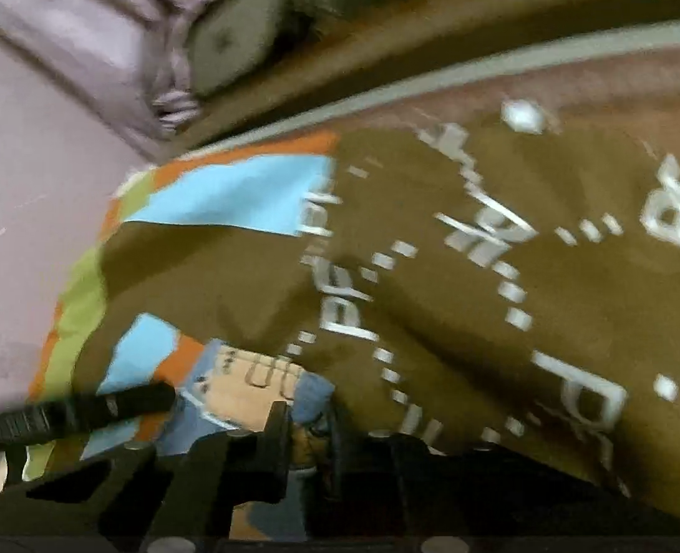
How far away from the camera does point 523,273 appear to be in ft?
0.48

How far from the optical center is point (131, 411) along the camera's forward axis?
19.8 cm

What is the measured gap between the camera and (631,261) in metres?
0.13

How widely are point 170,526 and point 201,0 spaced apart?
1.829ft

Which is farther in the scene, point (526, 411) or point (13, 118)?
point (13, 118)

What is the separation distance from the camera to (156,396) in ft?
0.70

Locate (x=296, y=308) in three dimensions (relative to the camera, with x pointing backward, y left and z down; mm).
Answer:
(-226, 21, 16)

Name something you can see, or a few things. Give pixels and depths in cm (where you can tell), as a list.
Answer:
- black bar (73, 412): 16.8 cm
- pants (267, 391)

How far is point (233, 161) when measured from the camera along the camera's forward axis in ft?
1.02

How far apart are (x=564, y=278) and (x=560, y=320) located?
0.02 metres

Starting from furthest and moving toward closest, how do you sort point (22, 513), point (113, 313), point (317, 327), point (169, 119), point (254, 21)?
1. point (169, 119)
2. point (254, 21)
3. point (113, 313)
4. point (317, 327)
5. point (22, 513)

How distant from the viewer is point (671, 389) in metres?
0.10

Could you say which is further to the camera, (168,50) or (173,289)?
(168,50)

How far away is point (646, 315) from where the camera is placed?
0.12 meters

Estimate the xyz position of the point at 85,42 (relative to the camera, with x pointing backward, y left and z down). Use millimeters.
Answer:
(-417, 277, -267)

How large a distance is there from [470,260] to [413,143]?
0.285 feet

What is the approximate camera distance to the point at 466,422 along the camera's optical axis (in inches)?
5.94

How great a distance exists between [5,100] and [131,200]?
251 millimetres
